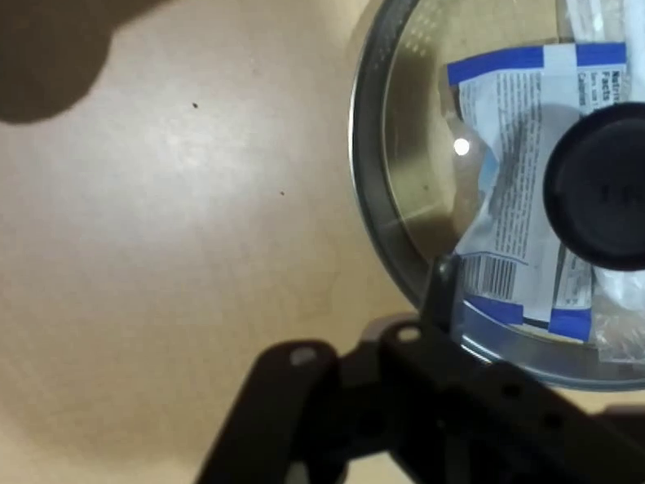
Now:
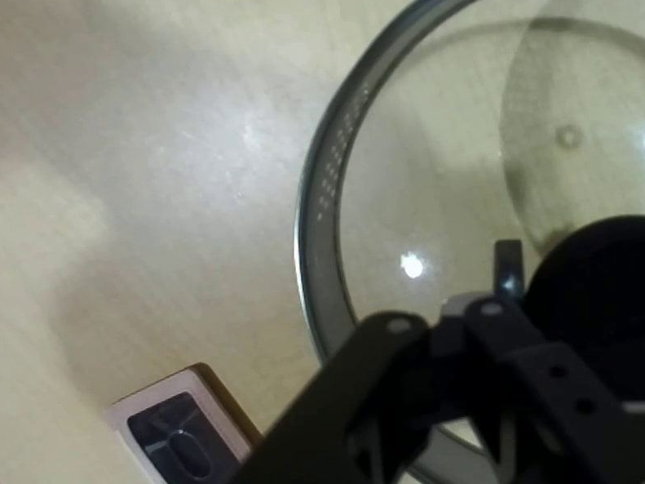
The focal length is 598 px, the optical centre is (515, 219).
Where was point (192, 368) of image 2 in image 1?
out of view
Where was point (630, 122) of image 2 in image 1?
hidden
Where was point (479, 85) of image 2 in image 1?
hidden
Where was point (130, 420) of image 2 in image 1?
out of view
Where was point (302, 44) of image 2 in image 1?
hidden
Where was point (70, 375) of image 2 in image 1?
out of view
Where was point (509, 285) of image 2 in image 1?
on the gripper
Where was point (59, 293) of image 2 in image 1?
out of view
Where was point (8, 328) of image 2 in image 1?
out of view
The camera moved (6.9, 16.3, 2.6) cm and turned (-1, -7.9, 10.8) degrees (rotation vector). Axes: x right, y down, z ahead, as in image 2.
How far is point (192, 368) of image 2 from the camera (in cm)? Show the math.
In image 1: out of view, so can't triangulate
Depth ≈ 35.5 cm
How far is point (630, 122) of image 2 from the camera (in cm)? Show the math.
In image 1: hidden, so can't triangulate
Depth ≈ 28.0 cm
